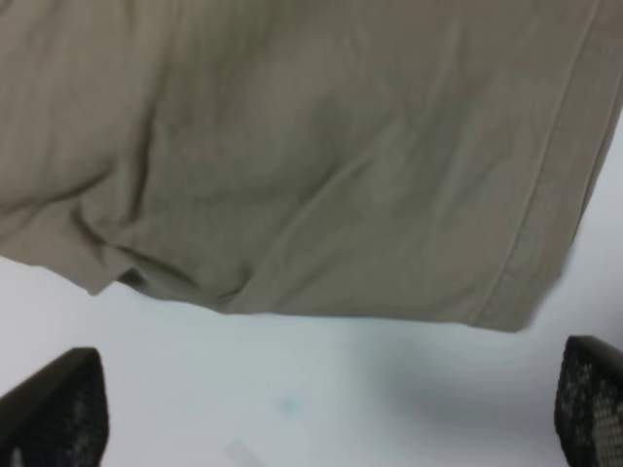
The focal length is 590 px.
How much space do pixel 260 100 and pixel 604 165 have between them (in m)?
0.152

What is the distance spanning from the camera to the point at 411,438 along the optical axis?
29.4cm

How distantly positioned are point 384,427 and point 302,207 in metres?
0.118

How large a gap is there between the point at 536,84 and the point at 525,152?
2.8cm

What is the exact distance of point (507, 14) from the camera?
244 millimetres

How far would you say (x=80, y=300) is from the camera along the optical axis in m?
0.275

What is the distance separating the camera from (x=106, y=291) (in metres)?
0.274

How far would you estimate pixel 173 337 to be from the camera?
0.279 m

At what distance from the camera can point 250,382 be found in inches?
11.27

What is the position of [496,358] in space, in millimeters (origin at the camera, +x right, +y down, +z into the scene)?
(87, 59, 283)

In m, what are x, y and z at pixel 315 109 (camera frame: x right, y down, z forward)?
(0.001, -0.053, 0.252)

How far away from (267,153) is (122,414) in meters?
0.147

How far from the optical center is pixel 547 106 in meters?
0.253

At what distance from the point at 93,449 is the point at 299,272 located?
170mm

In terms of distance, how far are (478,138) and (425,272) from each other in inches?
2.51

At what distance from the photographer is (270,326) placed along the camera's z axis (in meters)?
0.279

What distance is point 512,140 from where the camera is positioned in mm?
256

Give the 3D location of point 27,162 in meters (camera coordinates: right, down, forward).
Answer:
(-0.116, -0.029, 0.242)
